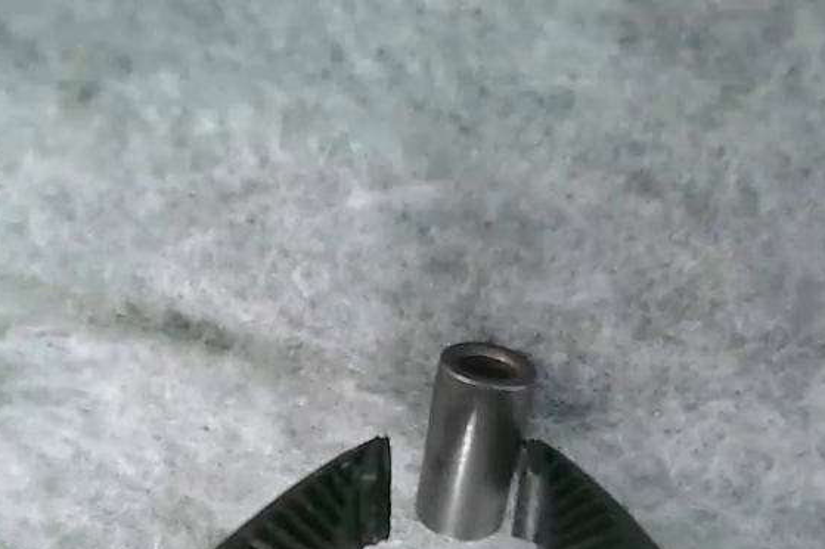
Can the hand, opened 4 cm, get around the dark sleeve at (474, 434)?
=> yes
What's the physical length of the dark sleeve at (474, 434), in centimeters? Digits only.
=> 3.7
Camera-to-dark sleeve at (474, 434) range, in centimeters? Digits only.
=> 11.6
